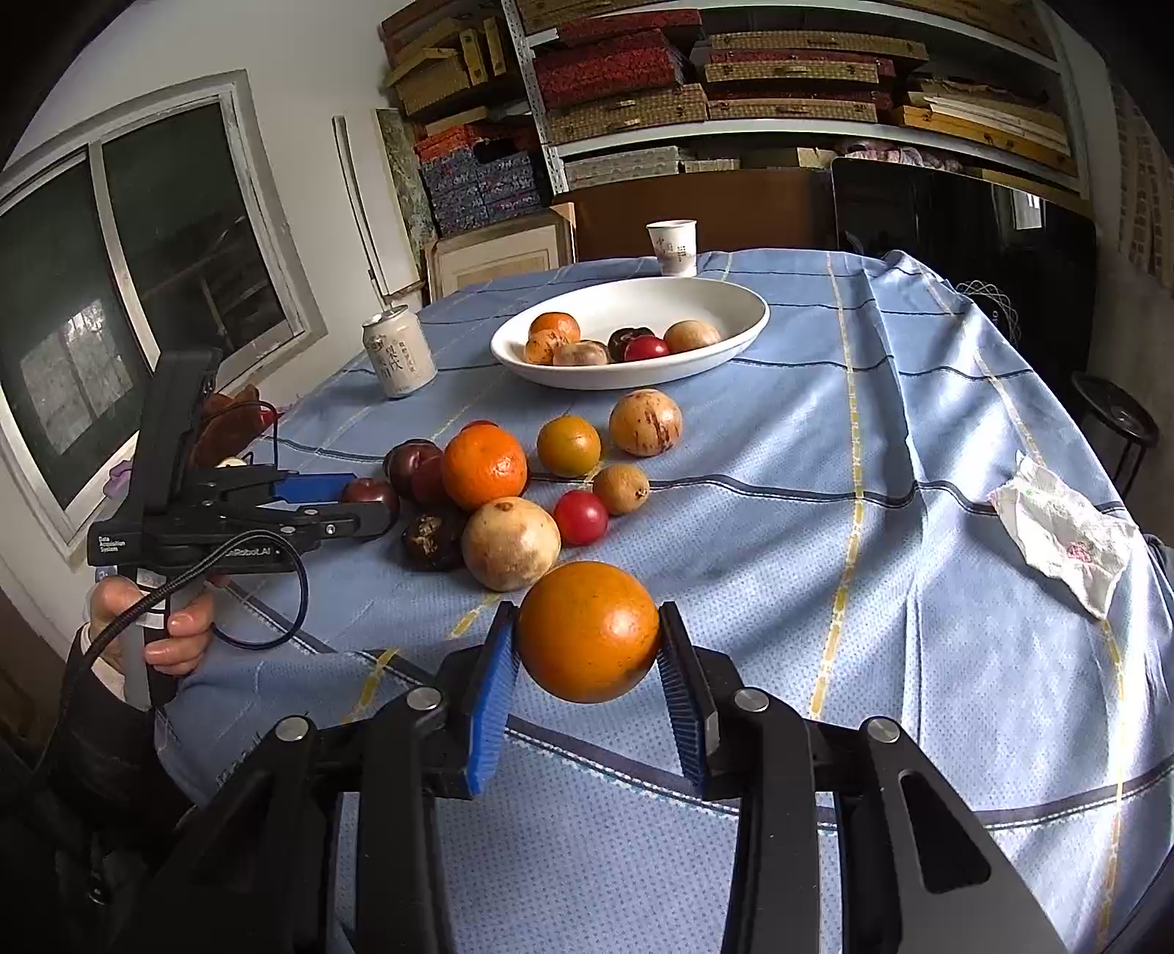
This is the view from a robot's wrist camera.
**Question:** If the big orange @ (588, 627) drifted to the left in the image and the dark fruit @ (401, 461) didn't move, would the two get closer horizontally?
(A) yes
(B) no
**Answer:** (A)

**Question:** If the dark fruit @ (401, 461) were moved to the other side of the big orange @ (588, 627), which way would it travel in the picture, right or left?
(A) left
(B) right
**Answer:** (B)

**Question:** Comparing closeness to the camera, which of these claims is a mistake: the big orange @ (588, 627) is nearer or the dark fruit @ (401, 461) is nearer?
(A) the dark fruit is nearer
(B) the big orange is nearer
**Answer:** (A)

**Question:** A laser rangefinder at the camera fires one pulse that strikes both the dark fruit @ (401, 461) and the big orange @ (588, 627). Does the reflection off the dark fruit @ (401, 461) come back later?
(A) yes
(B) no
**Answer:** (A)

